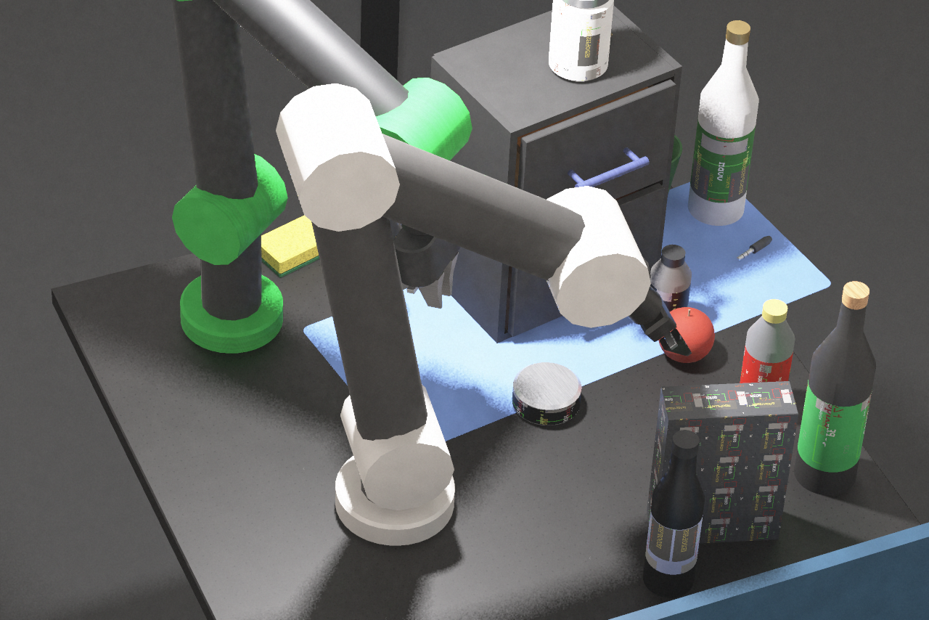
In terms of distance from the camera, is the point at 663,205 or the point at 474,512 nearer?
the point at 474,512

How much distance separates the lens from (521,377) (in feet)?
12.289

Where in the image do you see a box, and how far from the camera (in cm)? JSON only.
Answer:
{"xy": [732, 453], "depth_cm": 349.8}

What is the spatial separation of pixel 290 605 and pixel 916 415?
5.965 ft

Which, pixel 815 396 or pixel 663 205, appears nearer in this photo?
pixel 815 396

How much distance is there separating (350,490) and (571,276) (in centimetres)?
44.6

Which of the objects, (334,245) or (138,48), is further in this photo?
(138,48)

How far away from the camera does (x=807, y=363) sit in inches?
201.60

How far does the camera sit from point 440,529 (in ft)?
11.774

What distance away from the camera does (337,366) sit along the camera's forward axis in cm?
379.7

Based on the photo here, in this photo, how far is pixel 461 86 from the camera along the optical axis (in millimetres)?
3675

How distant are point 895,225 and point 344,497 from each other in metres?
2.066

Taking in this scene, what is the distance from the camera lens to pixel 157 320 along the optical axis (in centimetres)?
384.7

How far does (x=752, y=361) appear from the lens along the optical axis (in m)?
3.705

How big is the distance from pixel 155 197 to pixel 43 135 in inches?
10.65

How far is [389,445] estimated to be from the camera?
348.1 centimetres

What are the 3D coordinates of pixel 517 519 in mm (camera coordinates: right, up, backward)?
(64, -250, -3615)

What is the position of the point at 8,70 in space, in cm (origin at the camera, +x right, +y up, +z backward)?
(-84.8, 44.5, -562.2)
